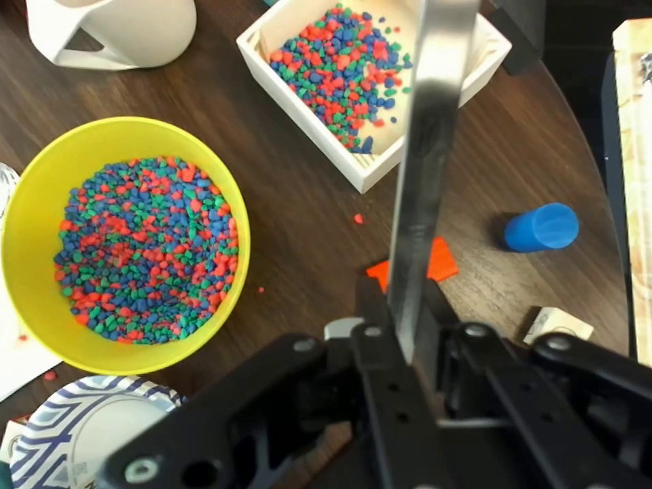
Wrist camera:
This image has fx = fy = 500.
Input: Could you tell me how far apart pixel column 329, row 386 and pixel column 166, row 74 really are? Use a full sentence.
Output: The actual distance between pixel column 329, row 386 and pixel column 166, row 74 is close to 36.9 centimeters.
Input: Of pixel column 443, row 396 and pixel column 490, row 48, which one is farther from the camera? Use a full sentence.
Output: Of the two, pixel column 490, row 48 and pixel column 443, row 396, the farther is pixel column 490, row 48.
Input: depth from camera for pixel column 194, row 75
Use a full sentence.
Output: The z-distance from the camera to pixel column 194, row 75 is 41.3 centimeters.
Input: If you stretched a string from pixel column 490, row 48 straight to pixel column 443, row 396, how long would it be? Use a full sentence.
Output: In the real scene, pixel column 490, row 48 and pixel column 443, row 396 are separated by 28.0 centimeters, point to point.
